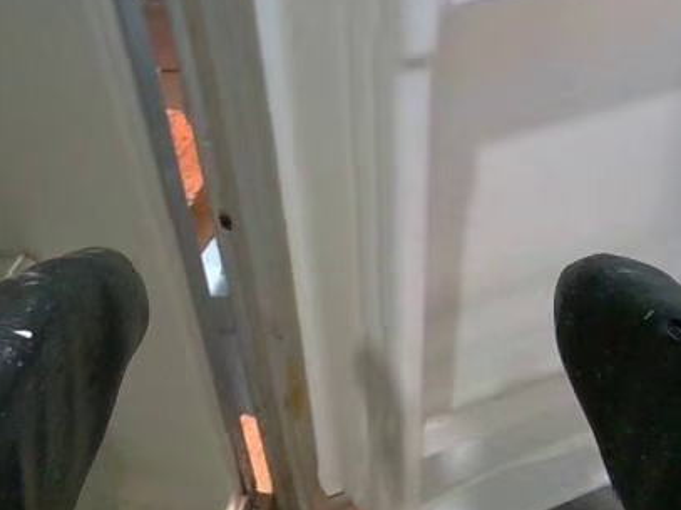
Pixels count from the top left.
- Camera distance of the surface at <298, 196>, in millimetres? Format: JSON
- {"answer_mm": 293}
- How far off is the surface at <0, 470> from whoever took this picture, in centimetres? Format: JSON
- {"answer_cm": 6.0}
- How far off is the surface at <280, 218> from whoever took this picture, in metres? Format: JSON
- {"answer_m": 0.308}
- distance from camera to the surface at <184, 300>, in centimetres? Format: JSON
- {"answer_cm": 36.2}
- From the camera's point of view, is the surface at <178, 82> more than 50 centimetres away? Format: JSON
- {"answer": false}
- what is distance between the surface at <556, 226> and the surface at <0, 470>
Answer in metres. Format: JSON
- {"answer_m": 0.386}
